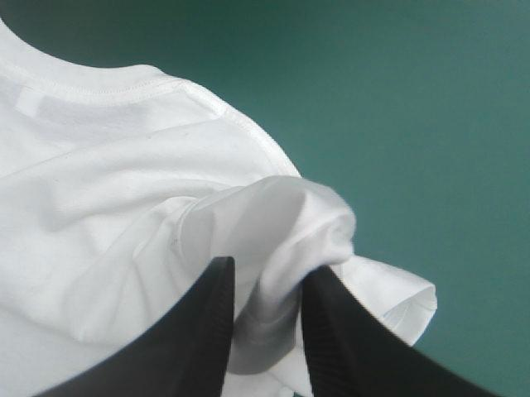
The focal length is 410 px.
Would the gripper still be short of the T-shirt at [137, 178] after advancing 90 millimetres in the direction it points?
Yes
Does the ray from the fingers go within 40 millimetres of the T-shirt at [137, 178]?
No
